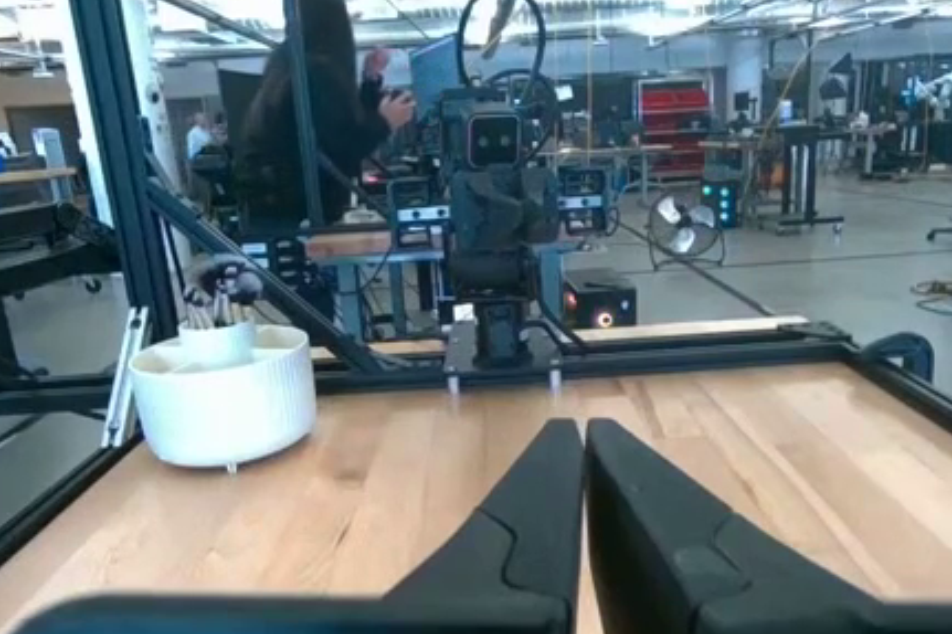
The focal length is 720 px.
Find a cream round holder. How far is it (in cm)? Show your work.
Location: (224, 414)
Edge pixels: (139, 415), (311, 386)
Apparent size = √((311 - 139)² + (415 - 386)²) = 174 px
Actual size ≈ 13.8 cm
Depth = focal length × actual size / apparent size = 720 × 13.8 / 174 = 57.1 cm
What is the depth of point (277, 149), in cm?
200.5
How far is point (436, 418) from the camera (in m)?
0.688
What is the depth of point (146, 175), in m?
0.677
